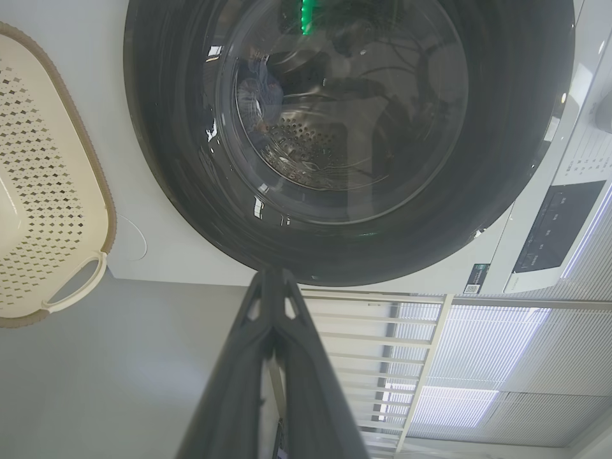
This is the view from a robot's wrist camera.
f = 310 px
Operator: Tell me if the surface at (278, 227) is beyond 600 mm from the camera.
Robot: no
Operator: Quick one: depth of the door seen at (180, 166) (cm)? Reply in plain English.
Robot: The distance from the camera to the door seen at (180, 166) is 37.7 cm.
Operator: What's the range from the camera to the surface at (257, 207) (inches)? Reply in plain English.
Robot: Looking through the camera, the surface at (257, 207) is about 16.9 in away.
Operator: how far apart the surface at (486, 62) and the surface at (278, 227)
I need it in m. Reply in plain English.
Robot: The distance of the surface at (486, 62) from the surface at (278, 227) is about 0.303 m.
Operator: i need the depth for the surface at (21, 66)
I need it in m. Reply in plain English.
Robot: The camera is separated from the surface at (21, 66) by 0.306 m.
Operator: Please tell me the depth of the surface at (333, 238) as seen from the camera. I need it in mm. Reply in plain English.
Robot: The surface at (333, 238) sits 440 mm from the camera.
